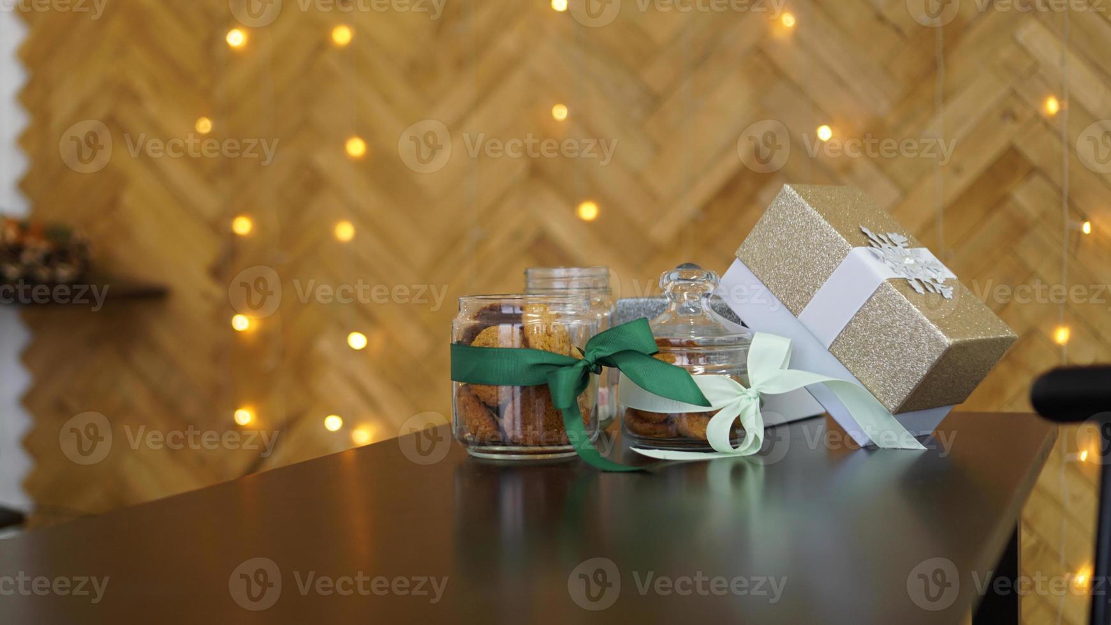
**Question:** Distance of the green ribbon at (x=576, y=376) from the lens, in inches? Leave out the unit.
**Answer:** 36.2

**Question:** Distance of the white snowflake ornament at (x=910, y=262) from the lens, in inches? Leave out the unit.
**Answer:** 40.3

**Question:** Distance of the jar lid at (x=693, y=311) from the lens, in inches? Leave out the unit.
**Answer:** 40.0

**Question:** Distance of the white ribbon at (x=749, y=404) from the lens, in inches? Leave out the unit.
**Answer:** 37.9

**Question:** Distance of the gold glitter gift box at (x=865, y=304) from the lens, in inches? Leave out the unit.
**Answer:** 39.0

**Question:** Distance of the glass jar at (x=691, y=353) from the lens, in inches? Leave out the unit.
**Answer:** 39.0

